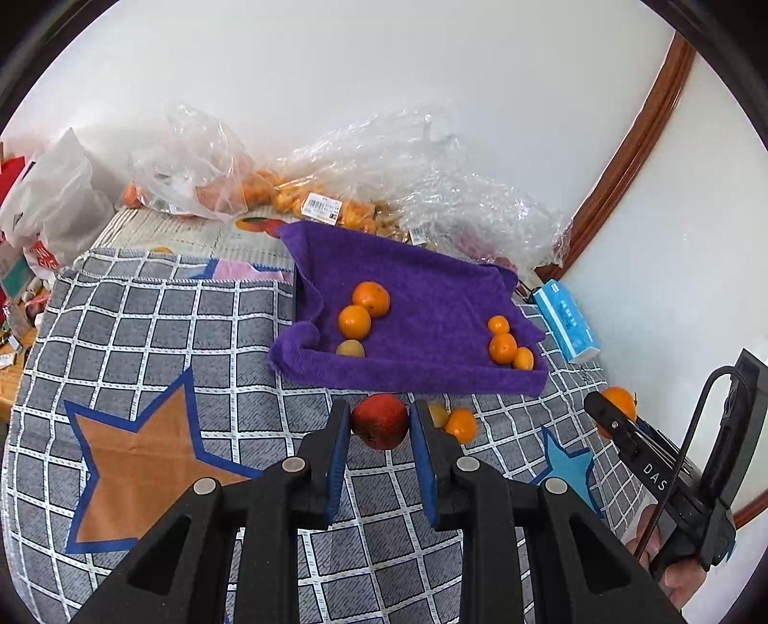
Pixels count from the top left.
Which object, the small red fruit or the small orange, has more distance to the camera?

The small orange

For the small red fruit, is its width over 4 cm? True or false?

False

